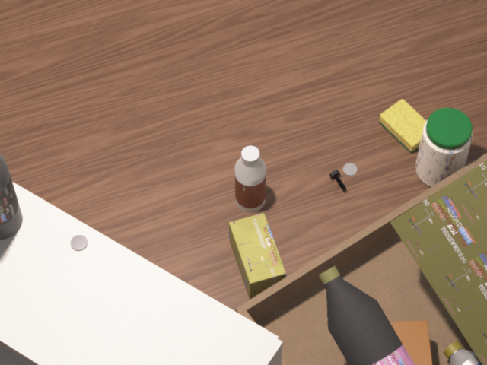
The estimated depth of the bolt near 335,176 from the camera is 2.34 meters.
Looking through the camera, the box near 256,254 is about 2.20 meters away.
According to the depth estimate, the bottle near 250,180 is 2.23 meters from the camera.
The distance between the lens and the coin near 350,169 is 2.36 meters.
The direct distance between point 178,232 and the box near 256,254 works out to 0.17 meters.
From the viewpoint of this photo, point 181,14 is 2.54 meters away.
